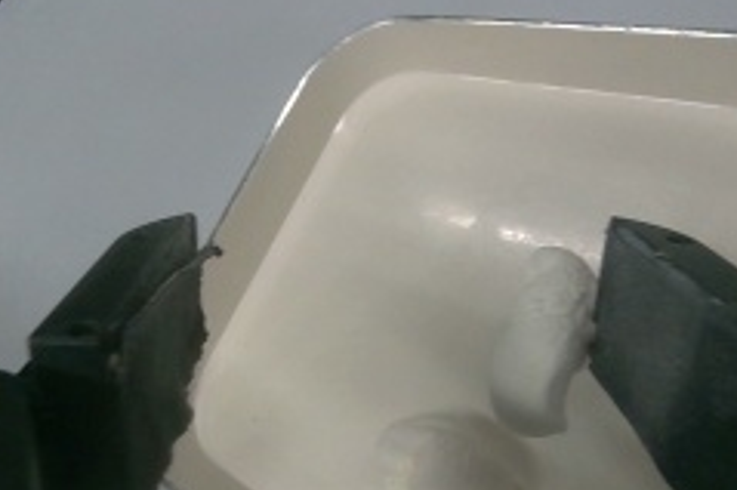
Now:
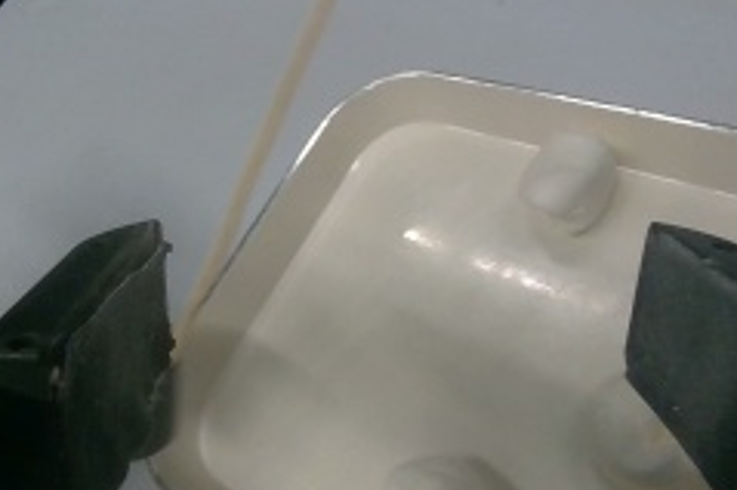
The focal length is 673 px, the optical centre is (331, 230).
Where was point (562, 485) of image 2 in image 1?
[570, 440]
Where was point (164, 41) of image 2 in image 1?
[150, 25]
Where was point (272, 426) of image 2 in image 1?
[266, 402]
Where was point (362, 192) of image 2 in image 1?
[348, 152]
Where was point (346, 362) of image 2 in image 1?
[338, 328]
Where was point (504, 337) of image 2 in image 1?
[500, 287]
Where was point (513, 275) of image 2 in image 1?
[508, 221]
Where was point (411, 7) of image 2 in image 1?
out of view
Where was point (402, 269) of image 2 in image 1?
[392, 227]
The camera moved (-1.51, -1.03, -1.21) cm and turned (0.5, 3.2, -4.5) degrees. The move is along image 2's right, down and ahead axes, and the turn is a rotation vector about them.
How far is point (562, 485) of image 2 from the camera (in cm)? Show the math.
Match in image 1: (570, 440)
Lens distortion: small
With the camera's turn undone = (570, 440) rotated by (-0.5, -3.2, 4.5) degrees = (512, 459)
Parallax in x = 512 - 562 = -50 px
Pixels from centre = 512 - 331 = 181 px
Depth = (focal length * move right - pixels from centre * move ahead) / parallax = (673 * (-1.51) - 181 * (-1.21)) / (-50) = (-1016.23 - (-219.01)) / (-50) = -797.22 / (-50) = 15.9 cm
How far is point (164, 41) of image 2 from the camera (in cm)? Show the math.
Match in image 1: (150, 25)
Lens distortion: small
With the camera's turn undone = (150, 25) rotated by (-0.5, -3.2, 4.5) degrees = (126, 13)
Parallax in x = 126 - 164 = -38 px
Pixels from centre = 126 - 331 = -205 px
Depth = (focal length * move right - pixels from centre * move ahead) / parallax = (673 * (-1.51) - (-205) * (-1.21)) / (-38) = (-1016.23 - 248.05) / (-38) = -1264.28 / (-38) = 33.3 cm
